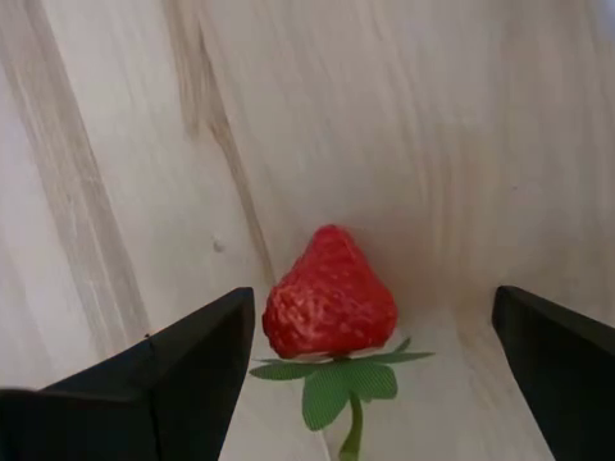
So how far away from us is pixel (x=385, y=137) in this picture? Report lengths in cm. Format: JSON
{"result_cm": 10.6}
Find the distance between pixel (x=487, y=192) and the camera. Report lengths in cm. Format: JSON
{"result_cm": 10.1}
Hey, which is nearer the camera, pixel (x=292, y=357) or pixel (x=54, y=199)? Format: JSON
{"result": "pixel (x=292, y=357)"}
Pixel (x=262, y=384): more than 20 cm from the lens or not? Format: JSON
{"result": false}
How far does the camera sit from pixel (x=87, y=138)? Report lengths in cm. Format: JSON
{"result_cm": 13.2}
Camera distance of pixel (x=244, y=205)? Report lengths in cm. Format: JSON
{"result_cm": 12.1}
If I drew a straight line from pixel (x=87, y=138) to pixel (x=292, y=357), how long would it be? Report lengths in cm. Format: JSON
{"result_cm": 9.4}
